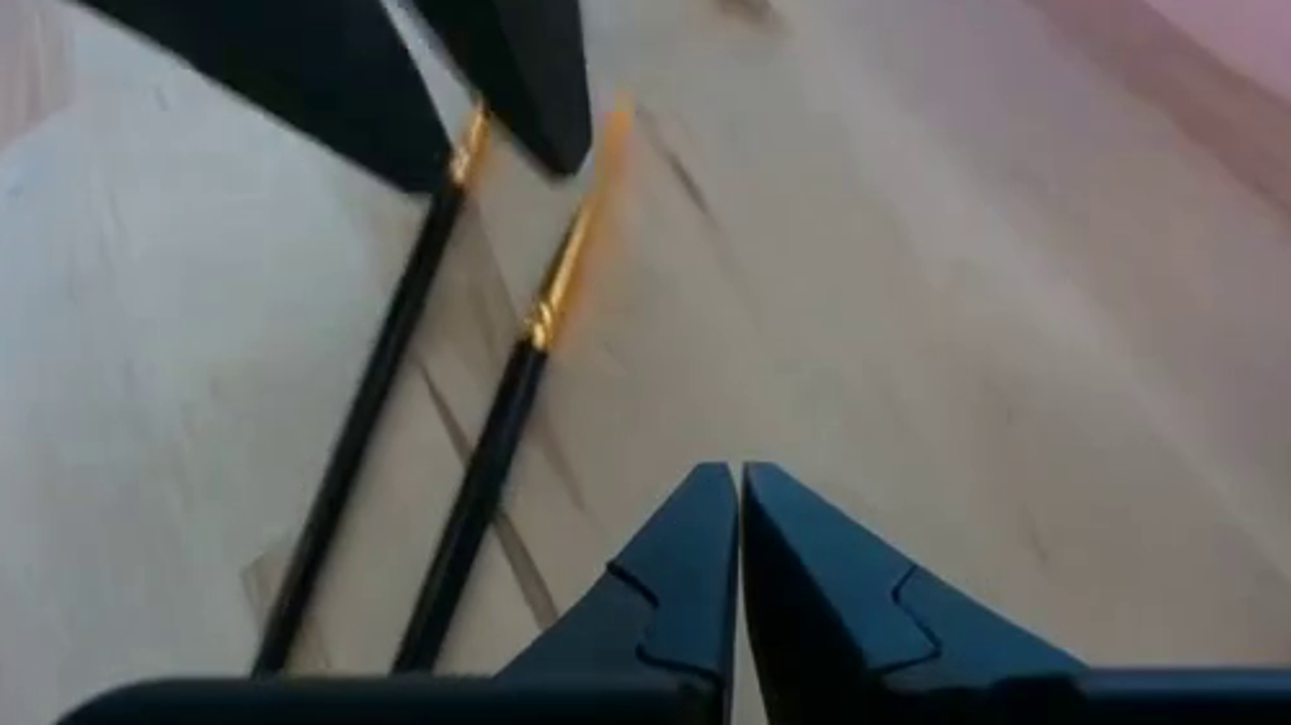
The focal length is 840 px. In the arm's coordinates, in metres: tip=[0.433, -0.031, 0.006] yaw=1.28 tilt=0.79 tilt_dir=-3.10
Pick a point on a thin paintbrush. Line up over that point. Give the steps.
Thin paintbrush: at (473, 512)
Where the gripper would land: (773, 521)
Gap right in the picture ≈ -0.046 m
Gap up in the picture ≈ 0.003 m
Picture right, in the arm's axes = (cos(yaw), sin(yaw)) = (cos(1.28), sin(1.28)) = (0.287, 0.958)
Picture up, in the arm's axes = (-sin(yaw), cos(yaw)) = (-0.958, 0.287)
Move = gap right * picture right + gap up * picture up = -0.046 * (0.287, 0.958) + 0.003 * (-0.958, 0.287) = (-0.016, -0.043) m
Goal = tip + move = (0.433, -0.031) + (-0.016, -0.043) = (0.417, -0.074) m
Length of the move = sqrt((-0.016)^2 + (-0.043)^2) = 0.046 m
Lined up to begin with (within 0.02 m)? 0.046 >= 0.02, so no
